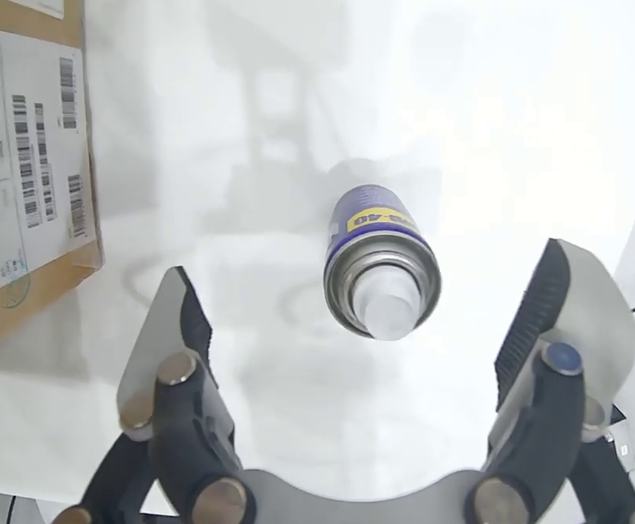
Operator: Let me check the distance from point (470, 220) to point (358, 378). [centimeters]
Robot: 13.5 cm
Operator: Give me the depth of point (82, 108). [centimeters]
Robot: 21.1 cm
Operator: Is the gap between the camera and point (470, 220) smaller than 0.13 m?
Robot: No
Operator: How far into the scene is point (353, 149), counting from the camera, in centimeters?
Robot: 21.2 cm
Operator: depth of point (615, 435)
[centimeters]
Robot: 91.6 cm
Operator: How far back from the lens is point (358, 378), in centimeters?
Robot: 27.3 cm
